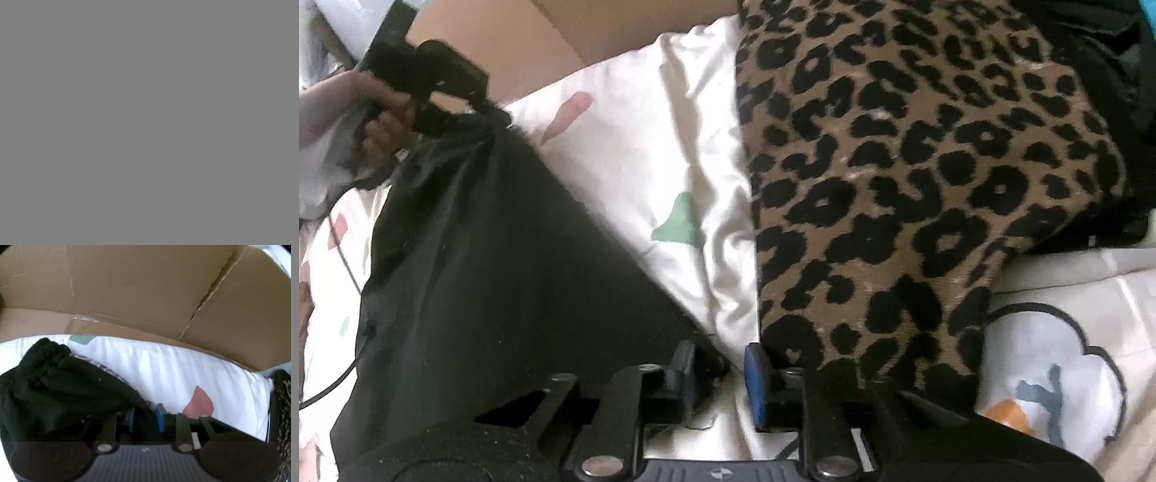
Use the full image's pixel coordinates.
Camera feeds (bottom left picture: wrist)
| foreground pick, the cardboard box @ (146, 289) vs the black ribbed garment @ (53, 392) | The black ribbed garment |
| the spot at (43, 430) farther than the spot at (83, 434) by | 28 millimeters |
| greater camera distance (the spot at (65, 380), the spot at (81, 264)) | The spot at (81, 264) |
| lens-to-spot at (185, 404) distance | 181 millimeters |
